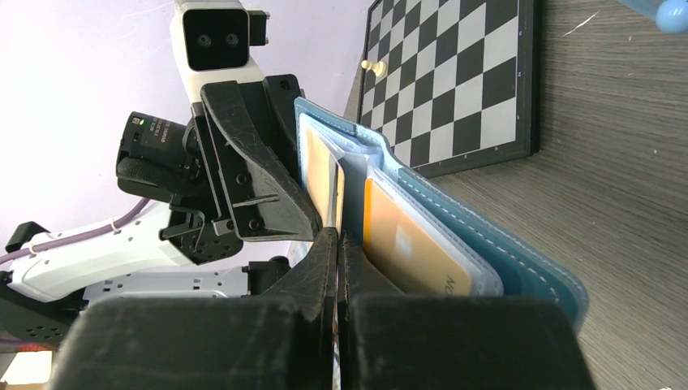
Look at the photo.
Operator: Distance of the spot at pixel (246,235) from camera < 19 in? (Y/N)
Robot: Y.
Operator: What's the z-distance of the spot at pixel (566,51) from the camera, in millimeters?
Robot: Close to 262 mm.
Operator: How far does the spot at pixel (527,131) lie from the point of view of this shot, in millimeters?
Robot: About 260 mm from the camera.
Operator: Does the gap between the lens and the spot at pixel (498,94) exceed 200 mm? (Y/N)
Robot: Y.
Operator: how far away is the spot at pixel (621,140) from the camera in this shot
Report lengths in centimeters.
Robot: Roughly 21.8 cm from the viewpoint.
